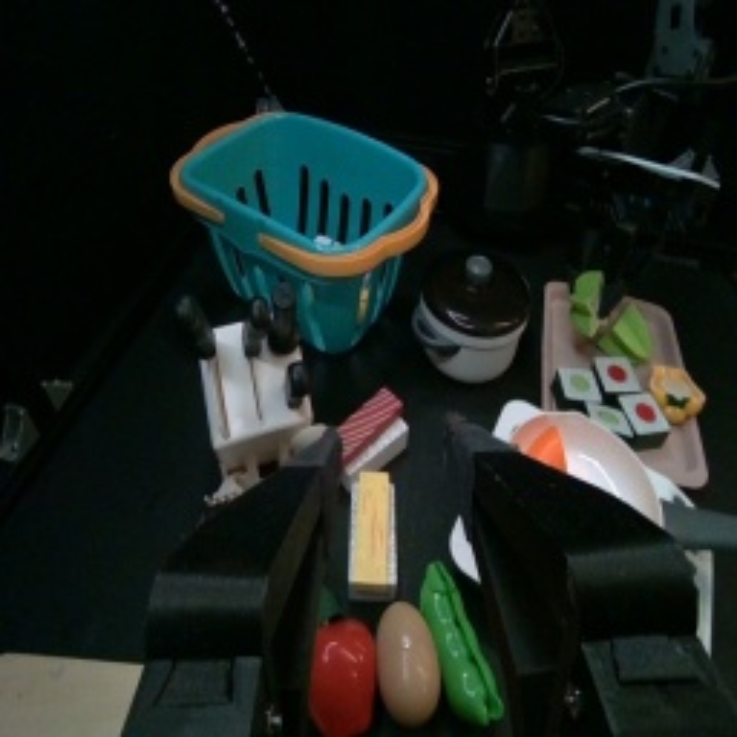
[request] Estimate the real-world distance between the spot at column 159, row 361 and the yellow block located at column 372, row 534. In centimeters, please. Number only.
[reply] 31.1
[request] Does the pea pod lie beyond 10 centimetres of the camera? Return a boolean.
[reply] true
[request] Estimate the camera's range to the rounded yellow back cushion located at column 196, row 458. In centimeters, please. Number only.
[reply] rounded yellow back cushion not found
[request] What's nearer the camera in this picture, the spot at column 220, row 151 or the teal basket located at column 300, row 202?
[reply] spot at column 220, row 151
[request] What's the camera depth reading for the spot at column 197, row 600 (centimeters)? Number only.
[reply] 5.9
